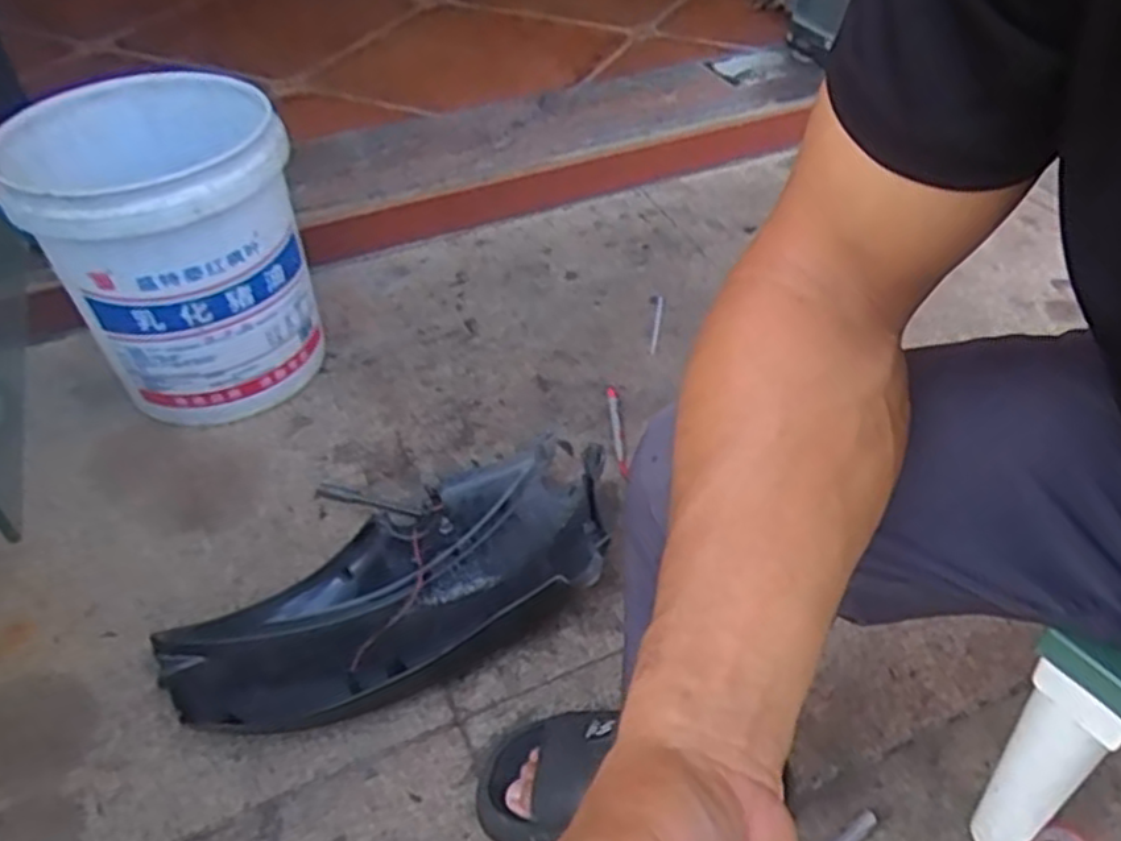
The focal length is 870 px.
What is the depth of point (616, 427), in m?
1.062
